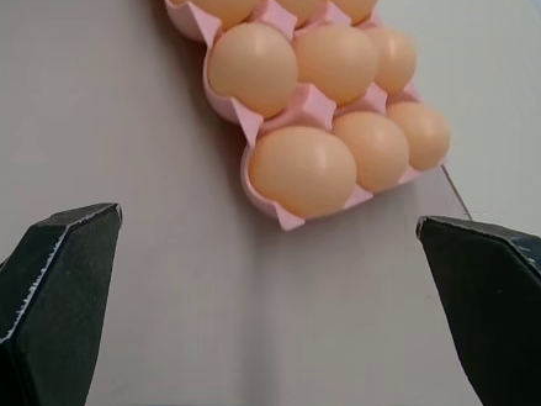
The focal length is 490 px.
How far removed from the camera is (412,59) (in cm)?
26.7

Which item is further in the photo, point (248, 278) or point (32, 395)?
point (248, 278)

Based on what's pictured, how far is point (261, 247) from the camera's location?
0.209 metres

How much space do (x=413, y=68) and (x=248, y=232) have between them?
0.136 meters

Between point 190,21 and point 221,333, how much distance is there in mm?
129

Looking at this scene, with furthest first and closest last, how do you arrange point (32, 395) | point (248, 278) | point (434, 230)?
point (248, 278) → point (434, 230) → point (32, 395)

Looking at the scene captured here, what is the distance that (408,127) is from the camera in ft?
0.826

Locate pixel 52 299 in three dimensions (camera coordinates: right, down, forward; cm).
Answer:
(-2.9, 1.3, 6.4)

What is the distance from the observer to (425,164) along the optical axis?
0.257m

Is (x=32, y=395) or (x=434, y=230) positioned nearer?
(x=32, y=395)

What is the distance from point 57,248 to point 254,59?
0.473 feet

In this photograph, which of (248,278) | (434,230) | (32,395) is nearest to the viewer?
(32,395)

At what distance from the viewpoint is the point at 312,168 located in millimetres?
196

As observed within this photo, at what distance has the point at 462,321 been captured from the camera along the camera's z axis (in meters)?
0.090

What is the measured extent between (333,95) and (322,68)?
0.045ft

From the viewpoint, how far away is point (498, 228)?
8.4 cm

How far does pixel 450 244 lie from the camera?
9.3 centimetres

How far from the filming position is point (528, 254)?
0.237 ft

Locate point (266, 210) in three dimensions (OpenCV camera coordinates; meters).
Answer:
(-0.002, 0.003, 0.202)

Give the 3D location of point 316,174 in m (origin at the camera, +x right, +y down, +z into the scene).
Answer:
(0.018, -0.011, 0.195)

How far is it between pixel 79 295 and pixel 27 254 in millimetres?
12
